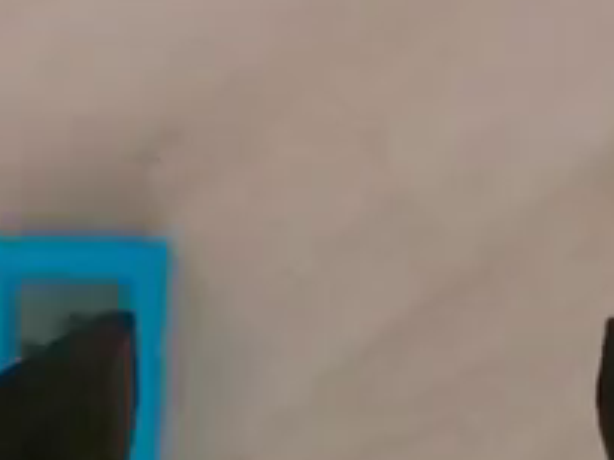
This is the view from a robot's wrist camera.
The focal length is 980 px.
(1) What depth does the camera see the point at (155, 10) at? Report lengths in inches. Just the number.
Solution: 7.5
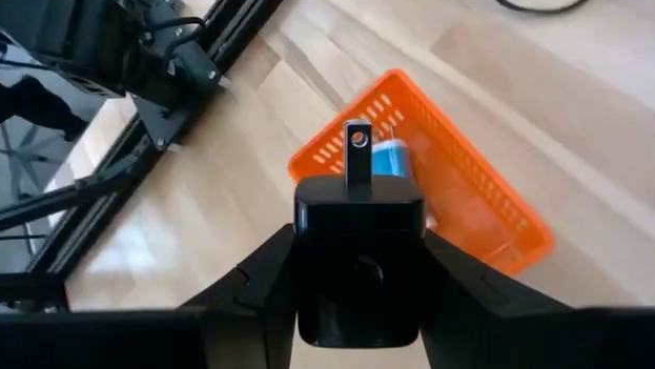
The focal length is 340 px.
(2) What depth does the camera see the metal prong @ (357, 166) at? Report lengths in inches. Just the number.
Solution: 3.7
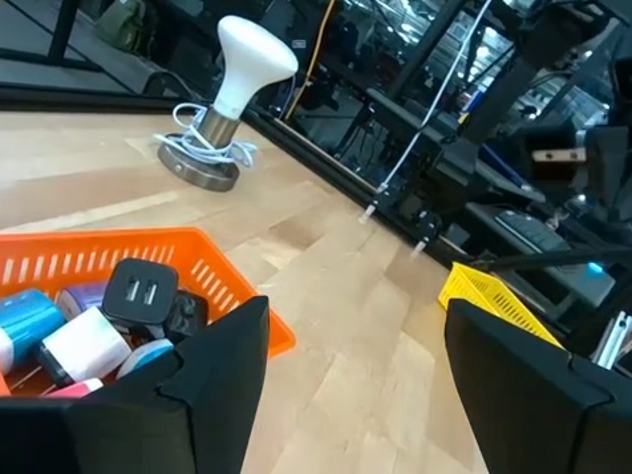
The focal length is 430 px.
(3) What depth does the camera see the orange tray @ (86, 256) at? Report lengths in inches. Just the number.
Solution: 9.6
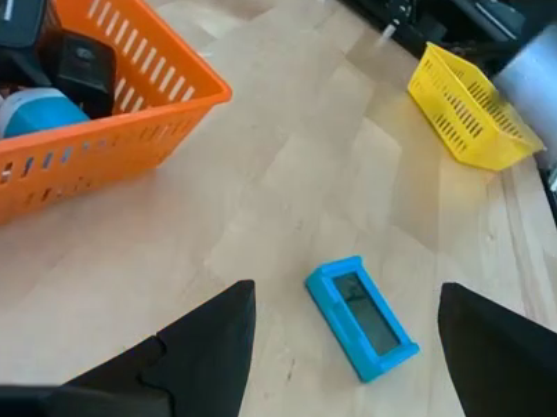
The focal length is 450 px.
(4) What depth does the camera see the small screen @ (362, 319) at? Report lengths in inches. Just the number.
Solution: 9.1
